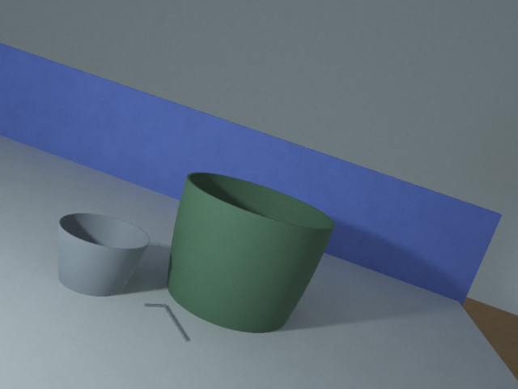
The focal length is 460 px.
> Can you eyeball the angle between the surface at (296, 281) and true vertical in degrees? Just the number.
7
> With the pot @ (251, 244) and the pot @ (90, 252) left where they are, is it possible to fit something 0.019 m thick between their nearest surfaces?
Yes
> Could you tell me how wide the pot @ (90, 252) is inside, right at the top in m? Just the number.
0.109
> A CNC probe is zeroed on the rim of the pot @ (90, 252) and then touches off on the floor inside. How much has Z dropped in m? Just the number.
0.067
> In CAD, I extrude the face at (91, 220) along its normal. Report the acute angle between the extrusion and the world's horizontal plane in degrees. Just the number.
10
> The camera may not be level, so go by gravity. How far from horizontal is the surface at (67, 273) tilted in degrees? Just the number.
77
